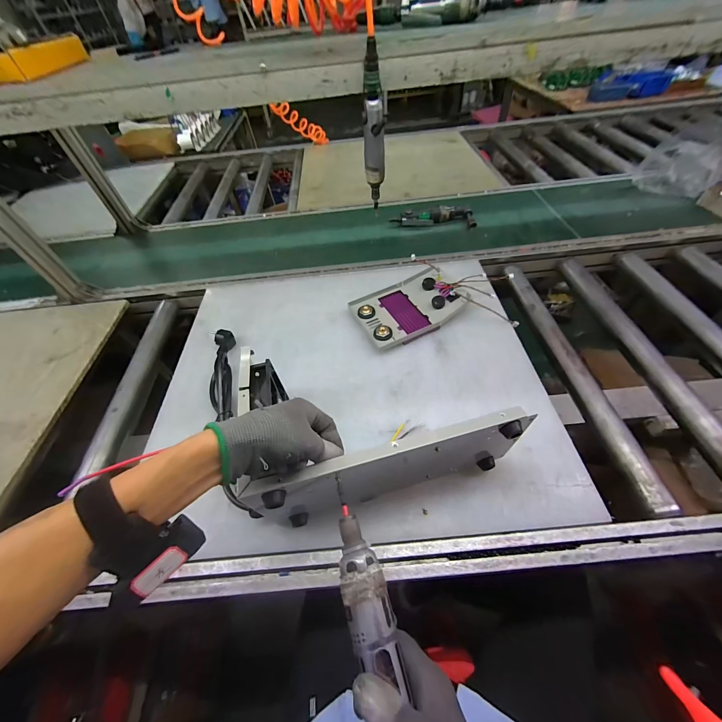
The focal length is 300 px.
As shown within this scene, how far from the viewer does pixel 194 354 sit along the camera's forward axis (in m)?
0.650

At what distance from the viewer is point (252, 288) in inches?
29.98

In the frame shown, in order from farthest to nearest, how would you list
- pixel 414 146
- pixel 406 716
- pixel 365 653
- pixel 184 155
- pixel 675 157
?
pixel 184 155, pixel 414 146, pixel 675 157, pixel 365 653, pixel 406 716

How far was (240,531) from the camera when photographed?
441mm

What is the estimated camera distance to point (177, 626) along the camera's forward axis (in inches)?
28.75

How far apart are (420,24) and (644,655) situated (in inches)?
62.87

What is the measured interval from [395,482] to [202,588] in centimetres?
28.7

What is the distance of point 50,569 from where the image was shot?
192 mm

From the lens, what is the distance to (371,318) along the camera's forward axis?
64.9cm

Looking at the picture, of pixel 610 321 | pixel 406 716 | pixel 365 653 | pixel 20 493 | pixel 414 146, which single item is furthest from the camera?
pixel 414 146

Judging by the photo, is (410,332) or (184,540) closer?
(184,540)

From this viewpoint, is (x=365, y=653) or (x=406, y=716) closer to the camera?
(x=406, y=716)

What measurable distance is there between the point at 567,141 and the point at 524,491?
159.1 centimetres

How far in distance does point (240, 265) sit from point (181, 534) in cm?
72.8

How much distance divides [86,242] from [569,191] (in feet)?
5.270

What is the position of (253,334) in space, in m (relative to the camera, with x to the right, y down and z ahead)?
(-0.231, -0.056, 0.649)

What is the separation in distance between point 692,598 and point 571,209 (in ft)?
3.396

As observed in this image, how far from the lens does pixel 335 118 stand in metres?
1.407

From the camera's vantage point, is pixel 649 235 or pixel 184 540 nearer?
pixel 184 540

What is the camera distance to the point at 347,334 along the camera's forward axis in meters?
0.633

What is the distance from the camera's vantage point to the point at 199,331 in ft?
2.226

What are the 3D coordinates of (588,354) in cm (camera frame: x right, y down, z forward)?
(79.2, -2.1, 105.2)

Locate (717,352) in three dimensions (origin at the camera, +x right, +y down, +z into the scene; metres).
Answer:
(0.725, -0.016, 0.616)
